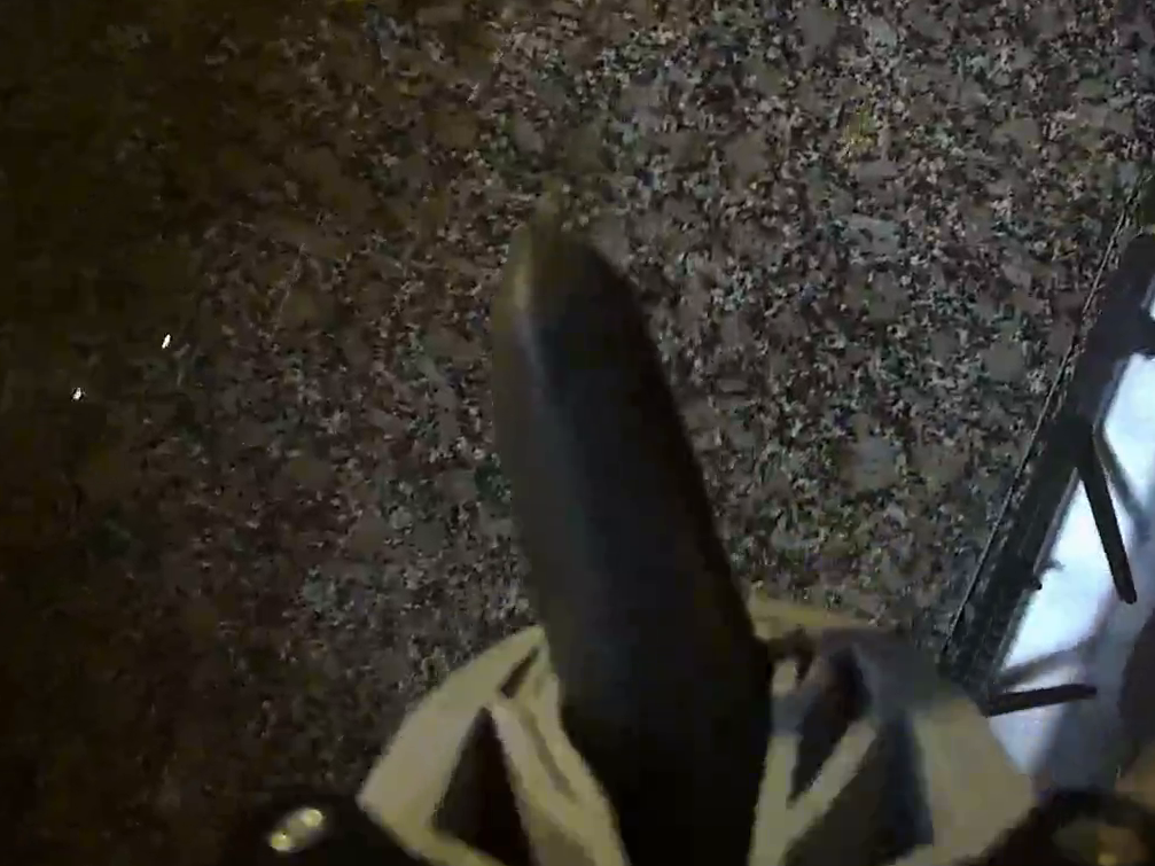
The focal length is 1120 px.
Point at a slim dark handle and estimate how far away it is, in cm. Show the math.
Pixel: (666, 681)
Opposite edges: (558, 676), (746, 610)
Apparent size = sqrt((746 - 558)^2 + (676 - 610)^2) = 199 px
Physical size: about 1.8 cm
Distance = focal length * physical size / apparent size = 1120 * 1.8 / 199 = 10.1 cm
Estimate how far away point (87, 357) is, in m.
0.486
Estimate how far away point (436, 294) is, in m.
0.509
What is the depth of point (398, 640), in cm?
52.8
